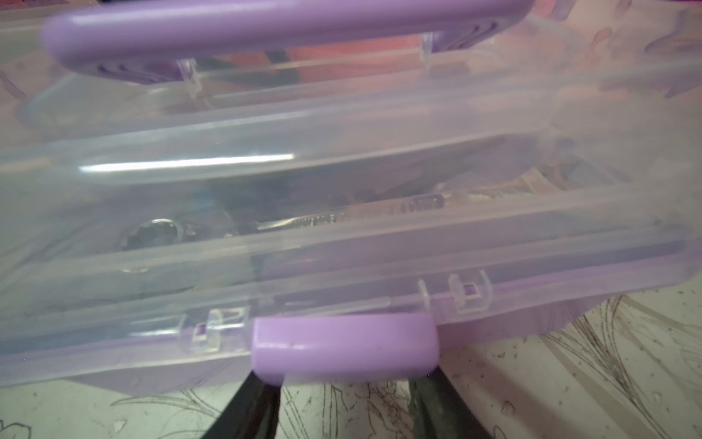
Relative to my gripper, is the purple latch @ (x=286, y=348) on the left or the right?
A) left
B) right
A
